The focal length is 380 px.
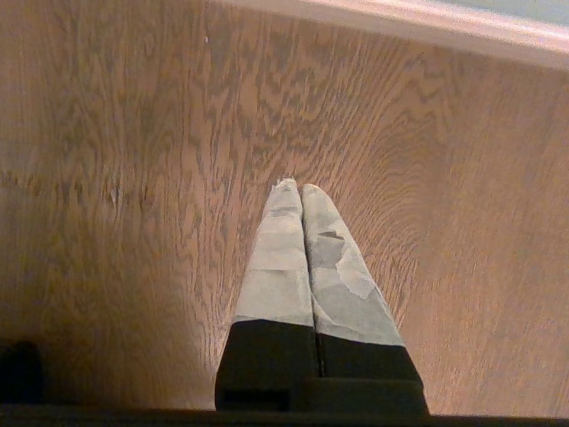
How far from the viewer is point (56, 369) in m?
0.548

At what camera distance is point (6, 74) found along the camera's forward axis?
47.3 cm

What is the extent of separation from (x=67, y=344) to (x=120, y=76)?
0.391 metres

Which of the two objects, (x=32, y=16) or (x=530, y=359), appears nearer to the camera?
(x=32, y=16)

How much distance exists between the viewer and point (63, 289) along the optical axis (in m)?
0.526

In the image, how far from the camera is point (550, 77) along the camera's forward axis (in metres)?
0.515

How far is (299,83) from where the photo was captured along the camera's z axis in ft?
1.623

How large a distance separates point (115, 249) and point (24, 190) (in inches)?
5.78

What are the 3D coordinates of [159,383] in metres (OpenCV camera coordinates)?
(-0.189, 0.257, 0.563)

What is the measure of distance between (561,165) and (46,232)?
717mm

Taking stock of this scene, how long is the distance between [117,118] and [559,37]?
1.816ft

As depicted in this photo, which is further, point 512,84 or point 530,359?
point 530,359

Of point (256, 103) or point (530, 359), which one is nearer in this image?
point (256, 103)

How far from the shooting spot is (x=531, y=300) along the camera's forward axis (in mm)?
580

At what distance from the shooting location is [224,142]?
1.651 feet

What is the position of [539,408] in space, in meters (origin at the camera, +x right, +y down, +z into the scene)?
(0.402, 0.307, 0.618)

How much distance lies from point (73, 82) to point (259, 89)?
0.242 m

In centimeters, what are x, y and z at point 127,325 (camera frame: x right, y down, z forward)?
(-22.9, 16.4, 54.1)

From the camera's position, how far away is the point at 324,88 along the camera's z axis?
49.8 centimetres

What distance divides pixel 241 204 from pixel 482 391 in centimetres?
47.6

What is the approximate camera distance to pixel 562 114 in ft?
1.727
